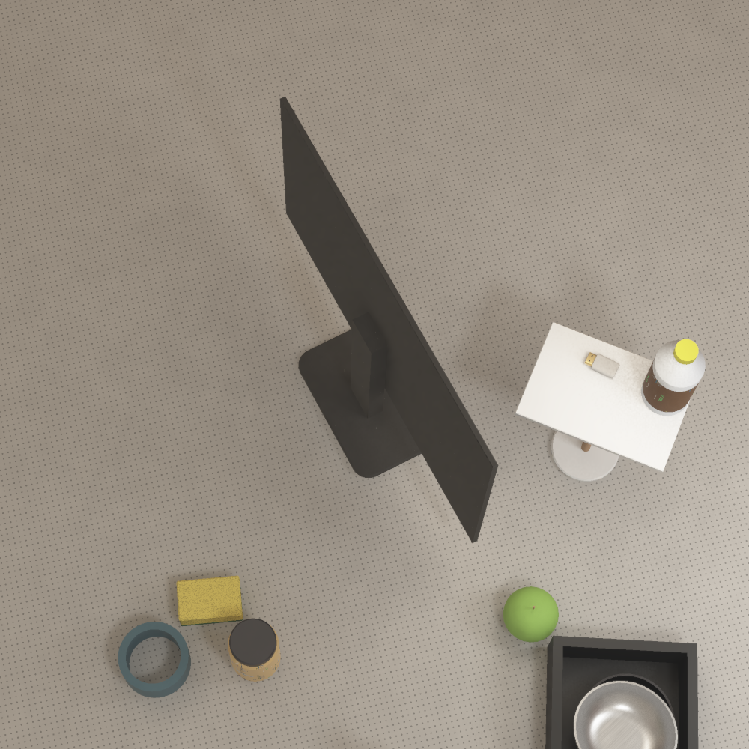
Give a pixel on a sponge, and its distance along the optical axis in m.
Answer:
(209, 601), 2.630 m

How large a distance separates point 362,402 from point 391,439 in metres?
0.07

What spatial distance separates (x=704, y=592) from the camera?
268.7cm

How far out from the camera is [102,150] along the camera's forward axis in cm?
291.1

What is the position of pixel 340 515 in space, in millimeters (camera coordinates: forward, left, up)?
(2716, 50, -205)

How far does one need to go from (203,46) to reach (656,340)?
85.8 cm

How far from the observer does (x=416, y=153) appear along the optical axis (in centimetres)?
292.1

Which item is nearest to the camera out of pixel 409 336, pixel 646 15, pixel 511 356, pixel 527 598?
pixel 409 336

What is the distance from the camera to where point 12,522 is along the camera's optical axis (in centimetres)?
270.2

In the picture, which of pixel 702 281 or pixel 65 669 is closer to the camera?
pixel 65 669

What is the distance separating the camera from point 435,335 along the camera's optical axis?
9.238 ft

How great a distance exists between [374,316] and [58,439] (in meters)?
0.55

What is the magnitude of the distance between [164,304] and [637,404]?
0.75 m

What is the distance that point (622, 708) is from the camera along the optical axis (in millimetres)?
2600

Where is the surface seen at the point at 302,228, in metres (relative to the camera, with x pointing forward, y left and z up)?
(2.698, 0.103, 0.210)

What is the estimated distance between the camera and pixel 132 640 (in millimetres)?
2605

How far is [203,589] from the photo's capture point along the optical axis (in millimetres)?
2635

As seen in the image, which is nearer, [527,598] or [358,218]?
[527,598]
